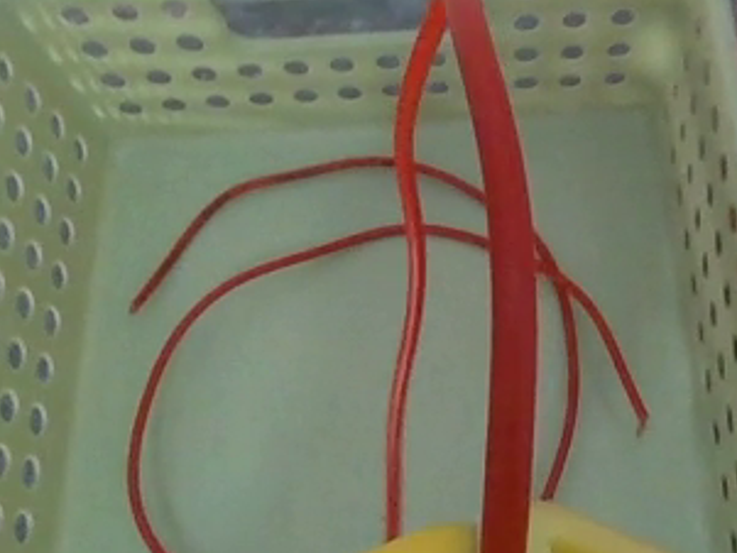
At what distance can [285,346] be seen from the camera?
311 mm

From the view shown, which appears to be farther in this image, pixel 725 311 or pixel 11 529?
pixel 11 529

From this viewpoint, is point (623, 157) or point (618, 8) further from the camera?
point (623, 157)

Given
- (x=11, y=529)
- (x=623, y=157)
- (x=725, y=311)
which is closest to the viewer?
(x=725, y=311)

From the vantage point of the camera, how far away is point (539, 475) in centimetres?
28.3

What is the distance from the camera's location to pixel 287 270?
1.051 feet

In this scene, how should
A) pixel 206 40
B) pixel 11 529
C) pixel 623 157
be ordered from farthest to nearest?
pixel 623 157, pixel 206 40, pixel 11 529

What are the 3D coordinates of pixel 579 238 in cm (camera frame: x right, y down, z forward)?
(6.9, -1.2, 31.0)

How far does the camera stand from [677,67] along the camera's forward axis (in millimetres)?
280

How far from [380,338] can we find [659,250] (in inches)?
3.72

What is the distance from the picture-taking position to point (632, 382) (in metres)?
0.278

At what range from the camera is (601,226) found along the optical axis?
1.019 ft

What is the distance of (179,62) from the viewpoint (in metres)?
0.305

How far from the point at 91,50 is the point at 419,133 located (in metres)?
0.108

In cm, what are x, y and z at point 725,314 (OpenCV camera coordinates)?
(9.5, 1.0, 24.9)

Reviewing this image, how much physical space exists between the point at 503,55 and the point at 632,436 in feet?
0.410

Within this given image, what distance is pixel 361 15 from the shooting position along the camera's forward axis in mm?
290

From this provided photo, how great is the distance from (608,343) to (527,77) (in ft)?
0.301

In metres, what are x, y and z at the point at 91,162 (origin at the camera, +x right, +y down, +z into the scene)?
(-0.089, -0.037, 0.323)

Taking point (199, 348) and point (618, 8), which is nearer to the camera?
point (618, 8)

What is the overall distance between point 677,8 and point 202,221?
0.167m

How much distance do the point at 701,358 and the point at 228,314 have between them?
0.485ft

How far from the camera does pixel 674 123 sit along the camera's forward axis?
0.291 metres
